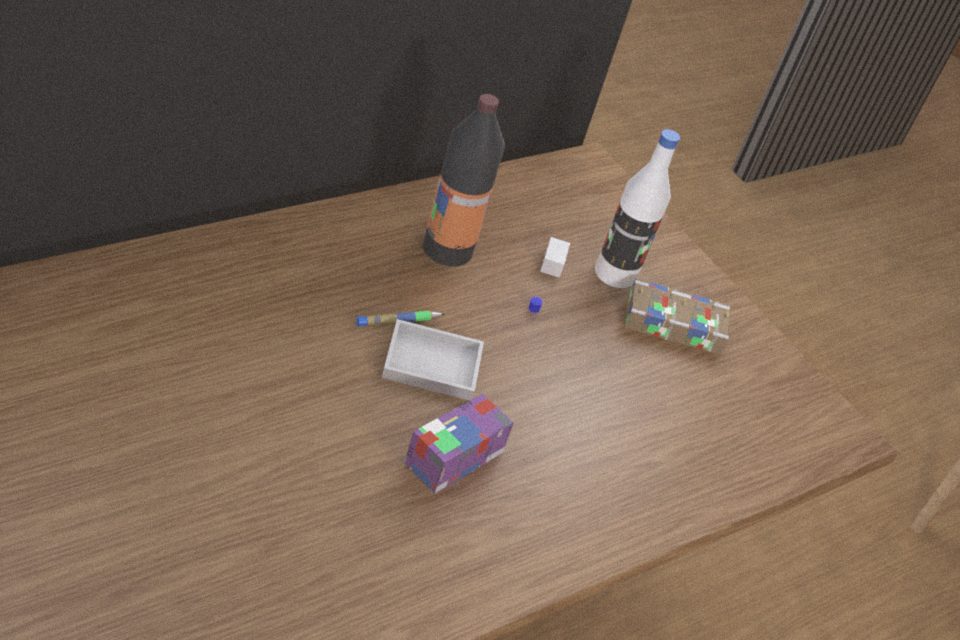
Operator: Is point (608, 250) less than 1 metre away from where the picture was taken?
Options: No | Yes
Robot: No
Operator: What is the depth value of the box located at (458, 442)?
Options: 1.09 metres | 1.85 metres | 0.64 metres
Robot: 1.85 metres
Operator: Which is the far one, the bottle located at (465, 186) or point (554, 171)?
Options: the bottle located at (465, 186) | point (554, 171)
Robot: point (554, 171)
